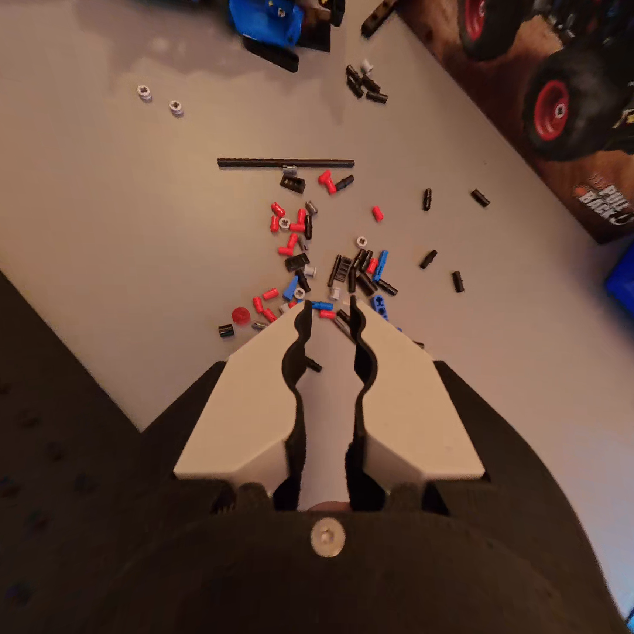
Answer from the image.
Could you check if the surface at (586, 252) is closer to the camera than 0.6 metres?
Yes
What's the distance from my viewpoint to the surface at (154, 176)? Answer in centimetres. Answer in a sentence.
The camera sees the surface at (154, 176) at a depth of 20.4 centimetres.
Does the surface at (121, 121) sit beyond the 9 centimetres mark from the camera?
Yes
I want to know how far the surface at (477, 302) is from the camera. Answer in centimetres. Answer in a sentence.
The estimated depth of the surface at (477, 302) from the camera is 22.2 centimetres.
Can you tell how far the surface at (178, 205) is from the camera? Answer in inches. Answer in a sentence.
The estimated depth of the surface at (178, 205) from the camera is 8.0 inches.
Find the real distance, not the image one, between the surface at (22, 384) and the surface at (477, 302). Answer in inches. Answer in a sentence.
A string stretched from the surface at (22, 384) to the surface at (477, 302) would measure 11.1 inches.
